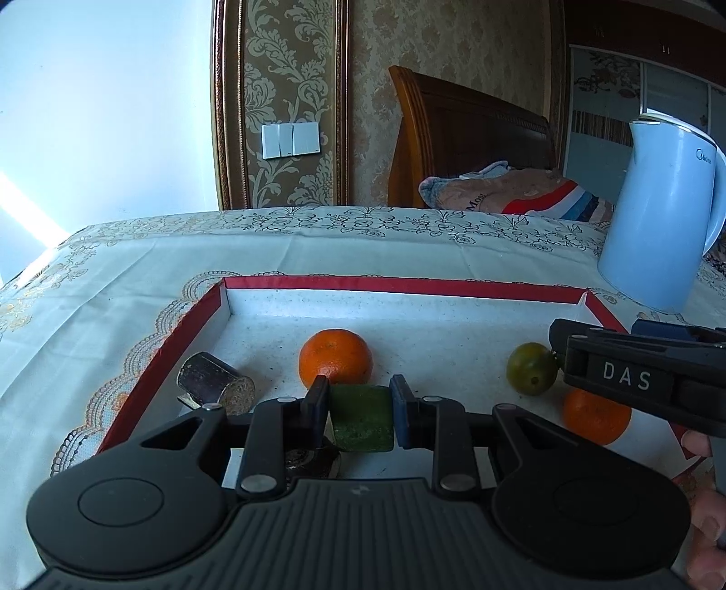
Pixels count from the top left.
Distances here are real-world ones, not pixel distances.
> Give an estimate of the distance between the spot at pixel x=377, y=558 and the spot at pixel x=525, y=321.
About 0.260 meters.
> The spot at pixel x=625, y=367 is how far from the camera?
About 0.102 meters.
> What's the z-distance of the spot at pixel x=589, y=166 from the camera?
About 2.644 meters.
> What's the range from the camera to the spot at pixel x=377, y=558?
About 0.042 meters.
> camera to the spot at pixel x=424, y=266 distance pls
About 0.361 meters.
> The spot at pixel x=525, y=321 is how far from the camera?
About 0.261 meters.
